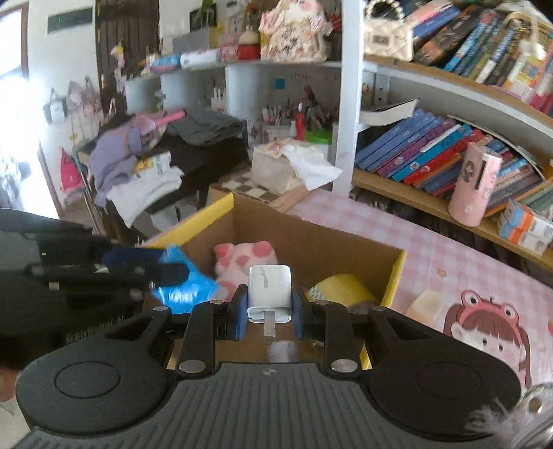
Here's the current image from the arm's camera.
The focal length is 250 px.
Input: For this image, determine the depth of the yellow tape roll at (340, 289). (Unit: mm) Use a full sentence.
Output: The distance from the camera to the yellow tape roll at (340, 289) is 258 mm.
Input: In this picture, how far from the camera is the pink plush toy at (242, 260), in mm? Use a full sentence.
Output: In this image, the depth of the pink plush toy at (242, 260) is roughly 310 mm.
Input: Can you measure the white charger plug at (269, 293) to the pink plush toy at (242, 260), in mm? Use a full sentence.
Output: The white charger plug at (269, 293) and the pink plush toy at (242, 260) sit about 182 mm from each other.
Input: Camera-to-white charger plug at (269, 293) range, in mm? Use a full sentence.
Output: The z-distance from the camera to the white charger plug at (269, 293) is 130 mm.
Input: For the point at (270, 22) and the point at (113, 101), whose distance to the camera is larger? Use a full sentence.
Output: As for the point at (270, 22) and the point at (113, 101), the farther away is the point at (113, 101).
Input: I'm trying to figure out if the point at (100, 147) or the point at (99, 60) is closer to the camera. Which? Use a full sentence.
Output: When the point at (100, 147) and the point at (99, 60) are compared by distance to the camera, the closer is the point at (100, 147).
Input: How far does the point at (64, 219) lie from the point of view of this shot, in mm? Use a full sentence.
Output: From where the picture was taken, the point at (64, 219) is about 1905 mm away.
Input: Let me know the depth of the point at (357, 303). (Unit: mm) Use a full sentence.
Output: The z-distance from the camera to the point at (357, 303) is 246 mm.
